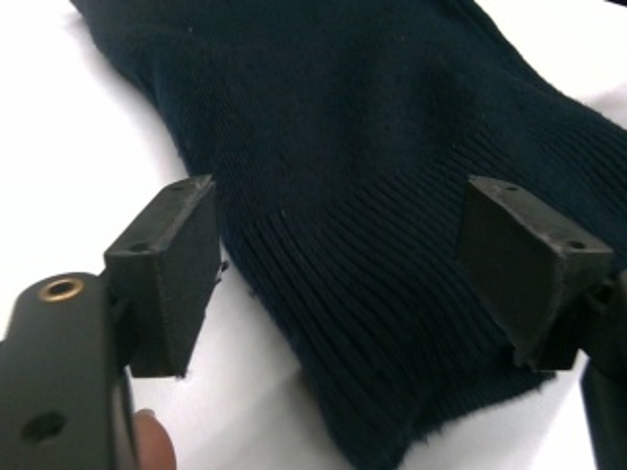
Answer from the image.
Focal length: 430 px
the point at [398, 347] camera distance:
0.10 metres
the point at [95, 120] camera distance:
0.21 metres
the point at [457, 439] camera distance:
0.12 metres
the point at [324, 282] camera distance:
0.12 metres
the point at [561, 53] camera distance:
0.35 metres
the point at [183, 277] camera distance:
0.08 metres
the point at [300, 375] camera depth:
0.13 metres
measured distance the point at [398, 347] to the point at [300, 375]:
0.04 metres
